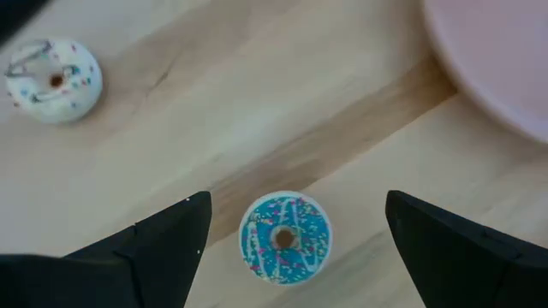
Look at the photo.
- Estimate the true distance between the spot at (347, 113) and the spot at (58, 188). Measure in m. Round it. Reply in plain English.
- The actual distance between the spot at (347, 113) and the spot at (58, 188) is close to 0.17m.
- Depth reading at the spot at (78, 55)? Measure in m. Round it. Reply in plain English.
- Along the camera's viewing axis, the spot at (78, 55) is 0.16m out.
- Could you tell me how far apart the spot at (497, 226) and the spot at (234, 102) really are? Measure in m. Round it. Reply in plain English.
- As the crow flies, the spot at (497, 226) to the spot at (234, 102) is 0.17m.
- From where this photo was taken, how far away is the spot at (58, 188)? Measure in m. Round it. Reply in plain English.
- In camera coordinates, the spot at (58, 188) has a depth of 0.16m.
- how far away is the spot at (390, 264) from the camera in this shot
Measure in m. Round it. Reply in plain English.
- The camera depth at the spot at (390, 264) is 0.16m.
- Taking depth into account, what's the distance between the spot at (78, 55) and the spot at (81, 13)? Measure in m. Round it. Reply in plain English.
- The spot at (81, 13) lies at a distance from the spot at (78, 55) of about 0.03m.
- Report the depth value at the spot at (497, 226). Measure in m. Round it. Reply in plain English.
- The range from the camera to the spot at (497, 226) is 0.16m.
